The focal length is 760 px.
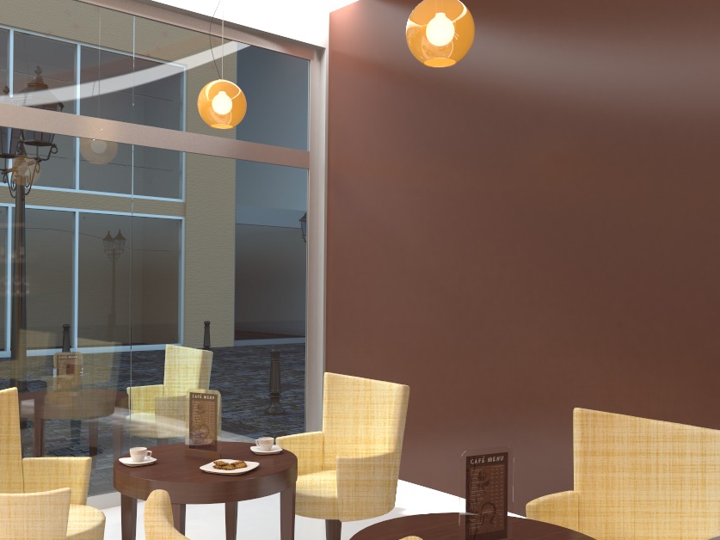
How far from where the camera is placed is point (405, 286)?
562 cm

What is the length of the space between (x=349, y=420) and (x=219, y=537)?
1.09 m

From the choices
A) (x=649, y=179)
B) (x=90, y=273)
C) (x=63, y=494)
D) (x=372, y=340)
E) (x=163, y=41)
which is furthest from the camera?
(x=372, y=340)

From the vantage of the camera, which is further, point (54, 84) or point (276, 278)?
point (276, 278)

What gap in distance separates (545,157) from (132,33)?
2.94m

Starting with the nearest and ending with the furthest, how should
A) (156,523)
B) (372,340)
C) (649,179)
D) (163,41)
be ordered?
(156,523)
(649,179)
(163,41)
(372,340)

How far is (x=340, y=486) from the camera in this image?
376cm

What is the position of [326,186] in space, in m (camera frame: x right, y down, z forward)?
(-0.28, -0.69, 6.34)

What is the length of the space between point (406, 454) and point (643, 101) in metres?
2.93

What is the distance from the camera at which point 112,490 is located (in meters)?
5.16

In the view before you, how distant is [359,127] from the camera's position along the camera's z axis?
6.06m

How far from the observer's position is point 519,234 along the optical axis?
4830mm

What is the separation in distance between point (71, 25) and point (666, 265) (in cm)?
397

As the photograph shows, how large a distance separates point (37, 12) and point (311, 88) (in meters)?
2.22

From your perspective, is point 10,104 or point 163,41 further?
point 163,41

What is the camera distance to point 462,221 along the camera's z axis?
17.1 feet

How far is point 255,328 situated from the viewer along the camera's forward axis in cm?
595

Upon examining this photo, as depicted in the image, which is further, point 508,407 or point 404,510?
point 404,510

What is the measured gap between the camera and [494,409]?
16.2 ft

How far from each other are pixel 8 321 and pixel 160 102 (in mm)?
1843

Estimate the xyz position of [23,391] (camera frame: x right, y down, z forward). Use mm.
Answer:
(-2132, 771, 4783)

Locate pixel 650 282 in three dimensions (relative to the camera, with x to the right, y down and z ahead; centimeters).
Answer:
(154, 7, 407)

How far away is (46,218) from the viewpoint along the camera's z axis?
16.1ft
